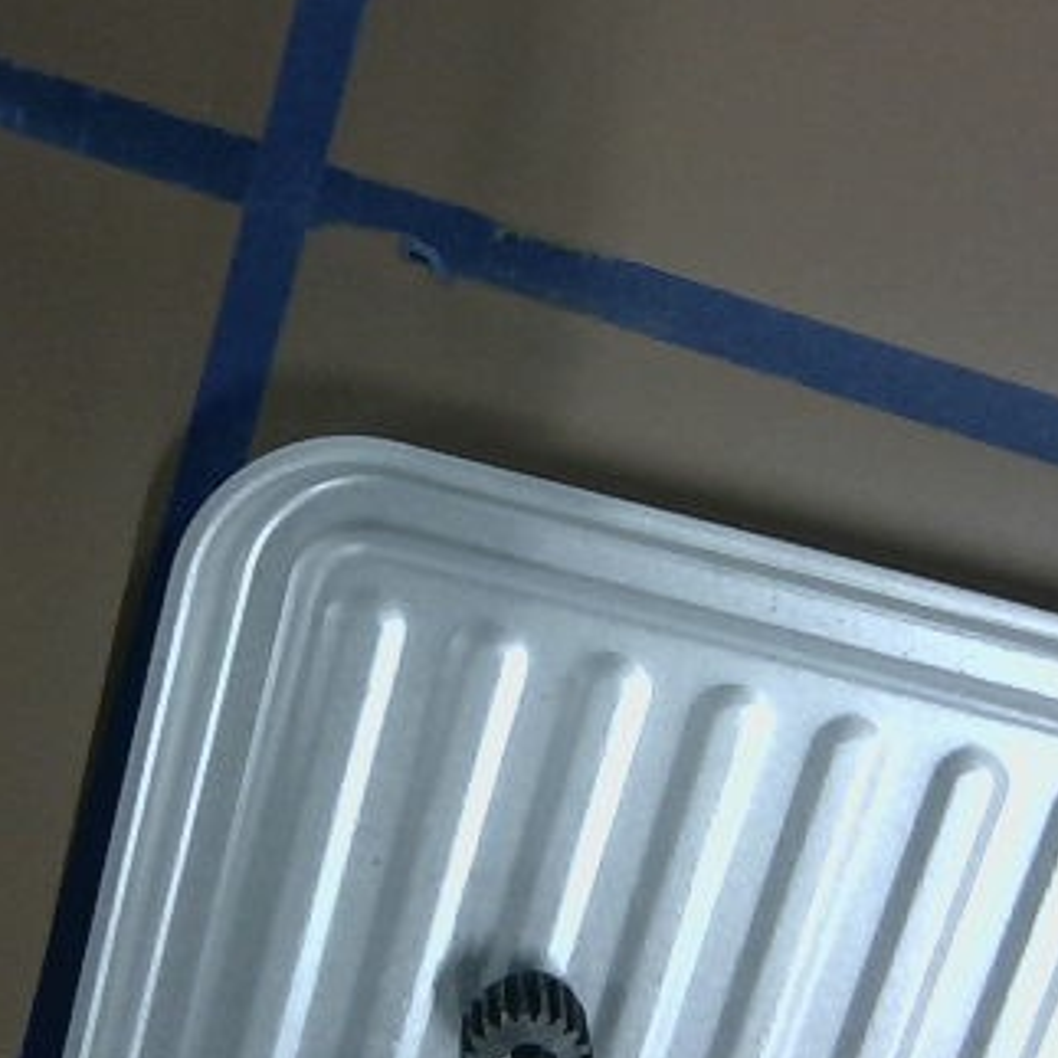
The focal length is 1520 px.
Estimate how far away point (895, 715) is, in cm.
24.2
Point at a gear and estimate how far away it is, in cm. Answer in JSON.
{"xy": [525, 1023], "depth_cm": 24.4}
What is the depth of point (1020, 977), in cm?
25.1
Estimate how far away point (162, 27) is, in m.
0.23
